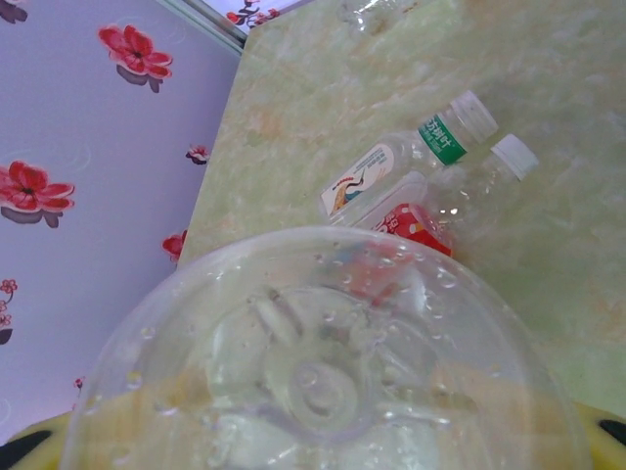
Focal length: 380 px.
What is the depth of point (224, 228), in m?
0.568
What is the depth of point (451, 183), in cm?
32.9
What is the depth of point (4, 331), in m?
0.550
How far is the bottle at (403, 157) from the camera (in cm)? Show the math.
Physical span ≈ 15.5 cm
Endpoints: (320, 209), (485, 108)
Apparent span = √((485 − 320)² + (209 − 108)²) = 193 px
Depth = focal length × physical span ÷ apparent span = 380 × 15.5 ÷ 193 = 30.5 cm
